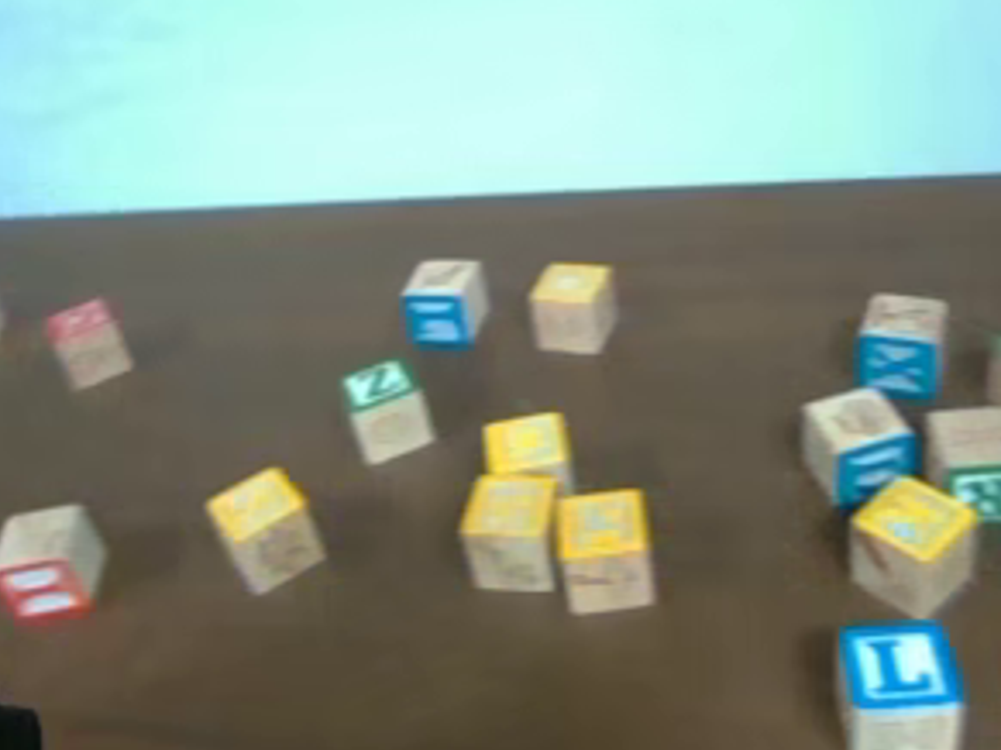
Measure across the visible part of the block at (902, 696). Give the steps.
Real span ≈ 3.4 cm
Opposite edges: (841, 696), (961, 696)
Apparent span = 961 - 841 = 120 px
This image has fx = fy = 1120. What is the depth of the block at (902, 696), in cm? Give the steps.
Distance from the camera = focal length * real span / apparent span = 1120 * 3.4 / 120 = 31.7 cm
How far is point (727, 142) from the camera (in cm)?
63.2
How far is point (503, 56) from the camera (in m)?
0.624
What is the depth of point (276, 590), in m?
0.439
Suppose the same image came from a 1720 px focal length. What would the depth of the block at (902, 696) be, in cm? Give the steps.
Distance from the camera = focal length * real span / apparent span = 1720 * 3.4 / 120 = 48.7 cm
